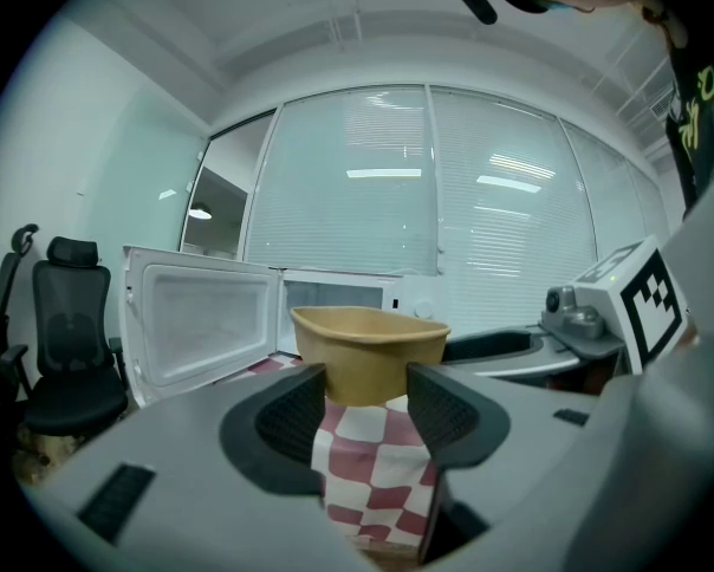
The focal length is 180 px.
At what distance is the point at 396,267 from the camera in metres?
0.794

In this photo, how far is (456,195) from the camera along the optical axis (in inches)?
28.96

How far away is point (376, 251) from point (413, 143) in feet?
2.136

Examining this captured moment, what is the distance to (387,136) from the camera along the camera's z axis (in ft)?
2.657

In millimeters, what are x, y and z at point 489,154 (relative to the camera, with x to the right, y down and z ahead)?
(732, -731, 693)

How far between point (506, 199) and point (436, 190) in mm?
384

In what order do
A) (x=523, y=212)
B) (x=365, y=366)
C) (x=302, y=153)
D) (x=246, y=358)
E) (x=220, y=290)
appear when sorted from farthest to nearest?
(x=302, y=153)
(x=523, y=212)
(x=246, y=358)
(x=220, y=290)
(x=365, y=366)

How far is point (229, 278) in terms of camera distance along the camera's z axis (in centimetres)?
32.2

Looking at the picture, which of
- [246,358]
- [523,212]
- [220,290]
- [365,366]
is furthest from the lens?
[523,212]

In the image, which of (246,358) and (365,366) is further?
(246,358)

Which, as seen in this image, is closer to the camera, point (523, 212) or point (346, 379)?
point (346, 379)

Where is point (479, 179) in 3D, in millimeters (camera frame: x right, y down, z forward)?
(625, -549, 710)

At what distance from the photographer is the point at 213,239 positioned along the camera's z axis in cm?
252.4

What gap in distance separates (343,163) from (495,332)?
1.034 m

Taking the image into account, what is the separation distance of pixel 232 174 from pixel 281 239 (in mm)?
1645

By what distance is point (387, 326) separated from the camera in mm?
212

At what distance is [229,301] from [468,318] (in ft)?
2.858

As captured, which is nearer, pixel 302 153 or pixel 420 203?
pixel 420 203

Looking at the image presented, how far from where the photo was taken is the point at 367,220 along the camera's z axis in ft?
2.706

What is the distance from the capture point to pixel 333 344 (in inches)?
4.35

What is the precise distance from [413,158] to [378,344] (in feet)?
3.319

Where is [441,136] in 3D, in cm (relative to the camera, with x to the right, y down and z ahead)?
(46.5, -83.8, 74.8)

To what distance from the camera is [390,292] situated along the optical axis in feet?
1.363
